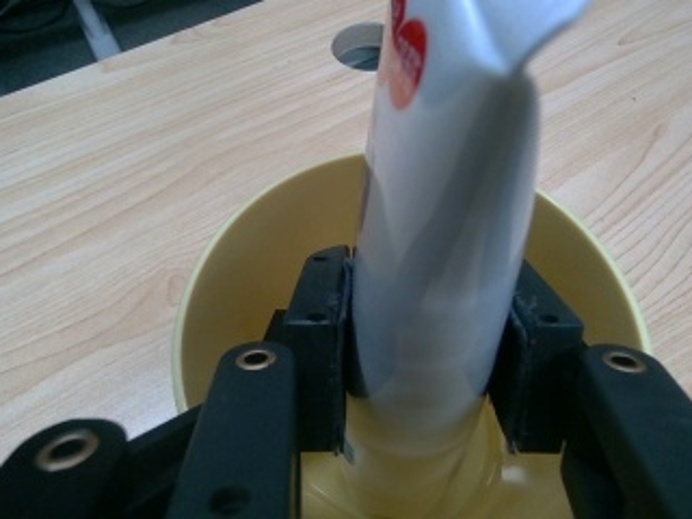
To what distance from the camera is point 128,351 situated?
0.193 m

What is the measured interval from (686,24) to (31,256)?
0.404 metres

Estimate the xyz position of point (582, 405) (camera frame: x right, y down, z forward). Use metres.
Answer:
(0.035, 0.021, 0.067)

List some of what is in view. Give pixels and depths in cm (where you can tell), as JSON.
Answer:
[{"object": "white tube", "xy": [448, 182]}, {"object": "yellow cup", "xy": [215, 269], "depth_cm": 8.0}]

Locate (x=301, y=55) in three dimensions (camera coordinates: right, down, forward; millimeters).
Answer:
(-27, -126, 291)

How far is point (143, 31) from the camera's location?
55.10 inches

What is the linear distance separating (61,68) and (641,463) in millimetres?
1612

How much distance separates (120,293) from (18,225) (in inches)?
2.72

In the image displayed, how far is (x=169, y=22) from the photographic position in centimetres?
141.9

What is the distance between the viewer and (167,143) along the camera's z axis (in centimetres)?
25.4

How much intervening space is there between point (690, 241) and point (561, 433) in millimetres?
182

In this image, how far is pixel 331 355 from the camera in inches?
3.05

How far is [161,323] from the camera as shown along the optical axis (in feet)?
0.653

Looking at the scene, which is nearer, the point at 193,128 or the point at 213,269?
the point at 213,269

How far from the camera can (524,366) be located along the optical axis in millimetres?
76

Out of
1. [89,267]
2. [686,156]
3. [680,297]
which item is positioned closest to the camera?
[680,297]

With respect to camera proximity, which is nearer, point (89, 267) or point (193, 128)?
point (89, 267)

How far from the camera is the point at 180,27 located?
1404mm
